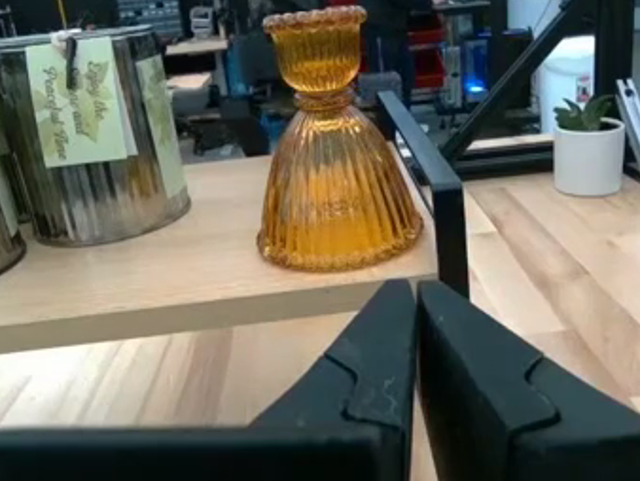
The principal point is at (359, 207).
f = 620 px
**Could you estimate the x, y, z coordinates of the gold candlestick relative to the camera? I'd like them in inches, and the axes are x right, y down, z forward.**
-0.3, 0.1, 8.8

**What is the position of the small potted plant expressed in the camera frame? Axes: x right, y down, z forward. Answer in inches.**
9.9, -2.8, 26.4

